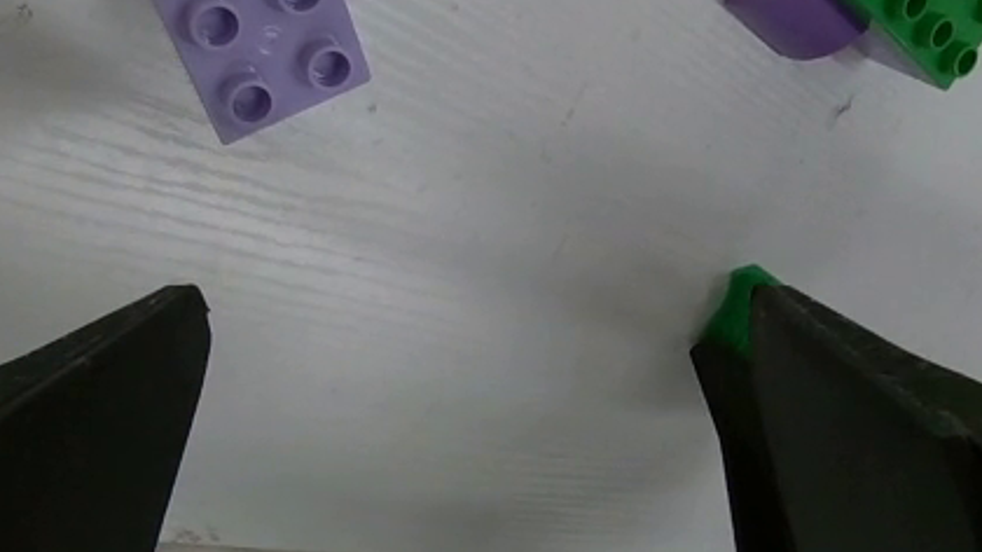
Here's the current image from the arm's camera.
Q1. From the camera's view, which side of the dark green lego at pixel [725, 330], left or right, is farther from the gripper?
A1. right

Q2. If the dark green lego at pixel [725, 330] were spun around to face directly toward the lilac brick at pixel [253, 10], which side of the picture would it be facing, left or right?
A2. left

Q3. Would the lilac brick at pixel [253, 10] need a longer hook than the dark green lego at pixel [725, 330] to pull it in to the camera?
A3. no

